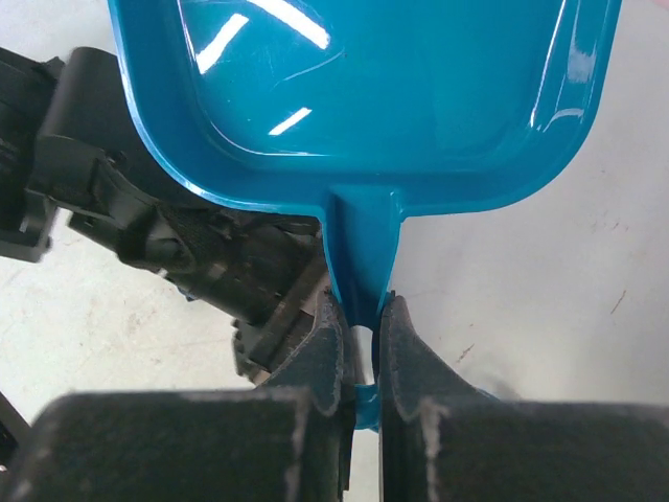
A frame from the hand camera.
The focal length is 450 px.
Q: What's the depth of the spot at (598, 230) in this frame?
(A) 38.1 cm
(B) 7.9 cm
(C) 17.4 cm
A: A
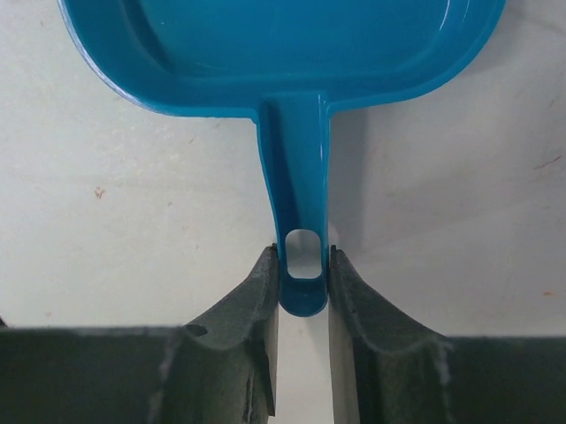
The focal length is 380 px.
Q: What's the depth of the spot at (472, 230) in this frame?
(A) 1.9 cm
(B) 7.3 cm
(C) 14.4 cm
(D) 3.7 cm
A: C
